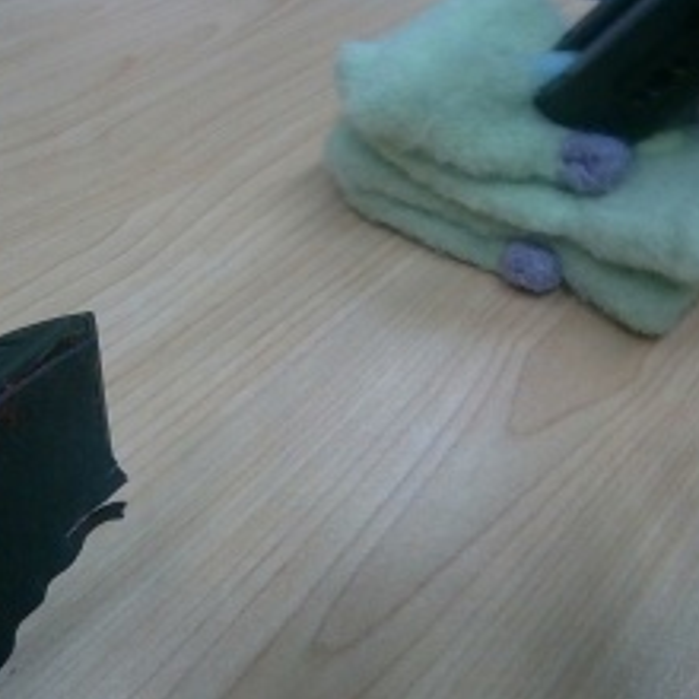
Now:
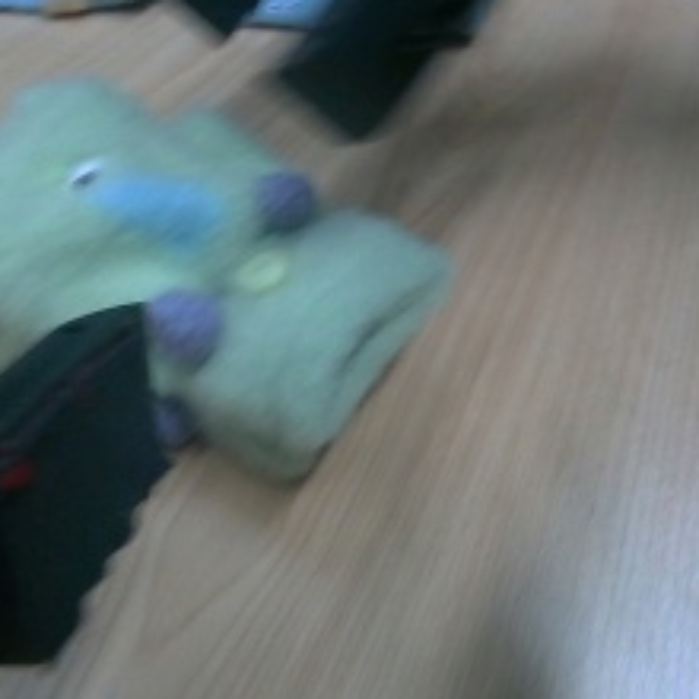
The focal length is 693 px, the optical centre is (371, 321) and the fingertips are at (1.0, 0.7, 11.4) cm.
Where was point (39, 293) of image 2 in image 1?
[477, 125]
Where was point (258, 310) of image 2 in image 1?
[656, 166]
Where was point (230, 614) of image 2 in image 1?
[588, 427]
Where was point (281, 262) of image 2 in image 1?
[678, 136]
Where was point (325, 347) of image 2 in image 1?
out of view
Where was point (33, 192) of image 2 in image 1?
[482, 45]
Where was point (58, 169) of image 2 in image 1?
[504, 31]
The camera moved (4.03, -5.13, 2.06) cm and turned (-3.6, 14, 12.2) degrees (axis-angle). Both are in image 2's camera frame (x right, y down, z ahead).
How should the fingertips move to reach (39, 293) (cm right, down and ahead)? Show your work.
In image 1: (477, 125)
Lens distortion: small
Without the rotation = (477, 125) rotated by (3.6, -14, -12.2) degrees = (259, 77)
Disparity in x = 259 - 39 = 220 px
Pixels from centre = 259 - 371 = -112 px
Depth = (focal length * move right - pixels from centre * move ahead) / disparity = (693 * 4.03 - (-112) * 2.06) / 220 = (2792.79 - (-230.72)) / 220 = 3023.51 / 220 = 13.7 cm
Right of the camera = (x - centre x) * depth / focal length = (39 - 371) * 13.7 / 693 = -6.6 cm
Down from the camera = (y - centre y) * depth / focal length = (293 - 321) * 13.7 / 693 = -0.6 cm
From the fingertips = (right, down, depth) - fingertips = (-6.6, -0.6, 13.7) - (1.0, 0.7, 11.4) = (-7.6, -1.3, 2.3) cm
Is that point where the fingertips would close? no
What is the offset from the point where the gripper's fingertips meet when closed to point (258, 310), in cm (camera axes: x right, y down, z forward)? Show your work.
In image 1: (656, 166)
Lens distortion: small
Without the rotation = (656, 166) rotated by (3.6, -14, -12.2) degrees = (436, 93)
Disparity in y = 93 - 310 = -217 px
Pixels from centre = 93 - 321 = -228 px
Depth = (focal length * move down - pixels from centre * move ahead) / disparity = (693 * (-5.13) - (-228) * 2.06) / (-217) = (-3555.09 - (-469.68)) / (-217) = -3085.41 / (-217) = 14.2 cm
Right of the camera = (x - centre x) * depth / focal length = (258 - 371) * 14.2 / 693 = -2.3 cm
Down from the camera = (y - centre y) * depth / focal length = (310 - 321) * 14.2 / 693 = -0.2 cm
From the fingertips = (right, down, depth) - fingertips = (-2.3, -0.2, 14.2) - (1.0, 0.7, 11.4) = (-3.3, -0.9, 2.8) cm
Is that point where the fingertips would close? no
